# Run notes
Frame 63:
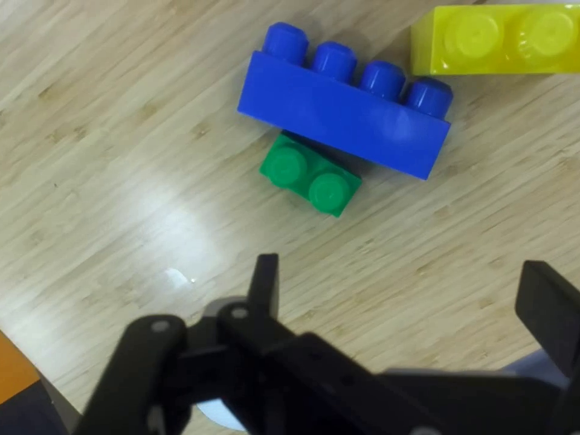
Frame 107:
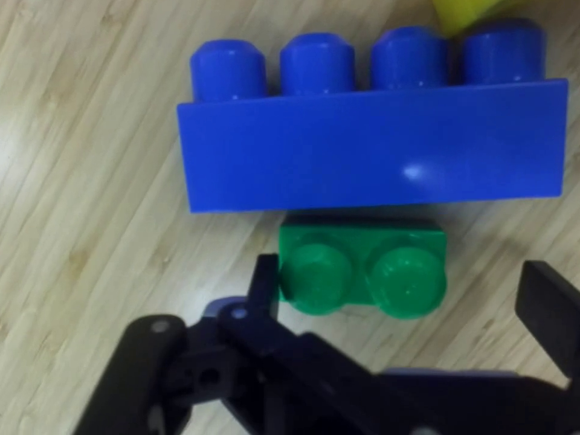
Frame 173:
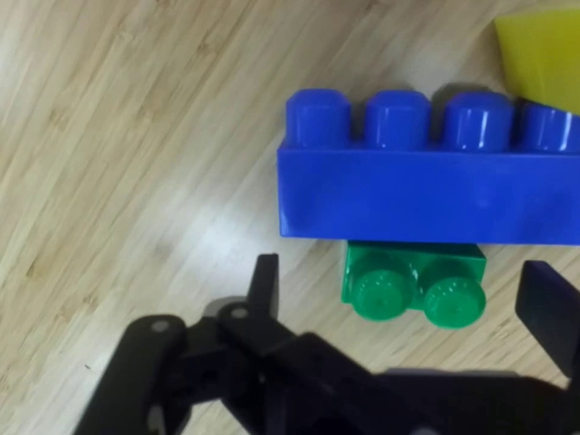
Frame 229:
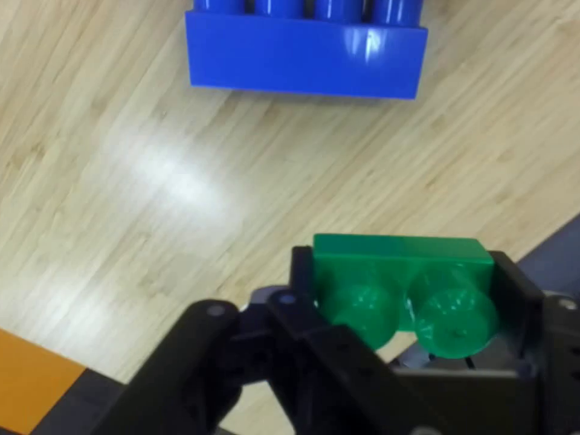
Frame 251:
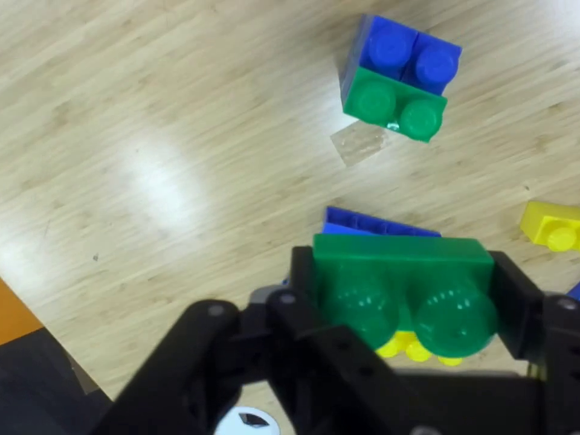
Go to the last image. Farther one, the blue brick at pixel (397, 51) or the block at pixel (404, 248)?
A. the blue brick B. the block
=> A
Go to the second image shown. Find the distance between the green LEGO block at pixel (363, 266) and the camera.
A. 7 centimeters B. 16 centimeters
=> B
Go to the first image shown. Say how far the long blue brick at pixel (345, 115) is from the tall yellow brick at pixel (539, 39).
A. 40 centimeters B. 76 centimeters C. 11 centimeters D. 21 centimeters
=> C
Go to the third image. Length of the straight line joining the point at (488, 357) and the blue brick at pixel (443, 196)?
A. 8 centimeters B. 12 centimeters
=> B
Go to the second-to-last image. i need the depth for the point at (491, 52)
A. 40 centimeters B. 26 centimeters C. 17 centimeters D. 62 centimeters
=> B
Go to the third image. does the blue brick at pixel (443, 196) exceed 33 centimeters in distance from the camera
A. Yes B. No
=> B
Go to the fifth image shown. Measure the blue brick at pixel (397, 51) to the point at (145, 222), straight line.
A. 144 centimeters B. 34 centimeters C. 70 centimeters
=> B
